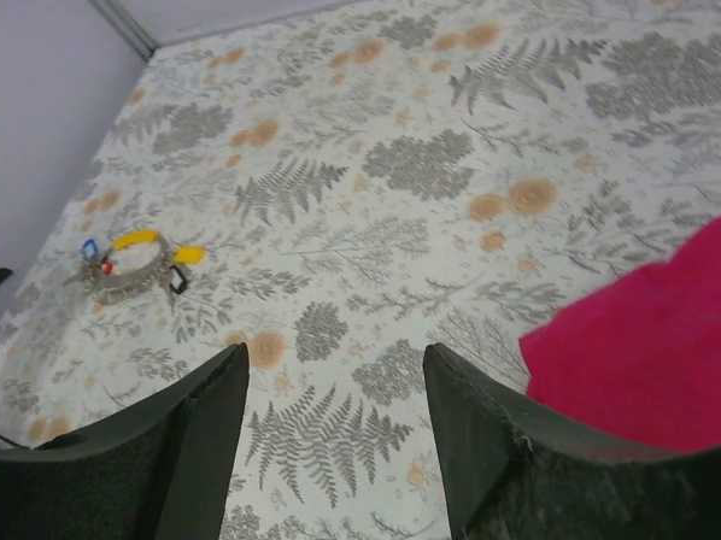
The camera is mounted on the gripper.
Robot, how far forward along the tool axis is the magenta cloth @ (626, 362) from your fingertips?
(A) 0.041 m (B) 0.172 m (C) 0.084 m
C
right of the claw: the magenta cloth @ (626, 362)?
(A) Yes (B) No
A
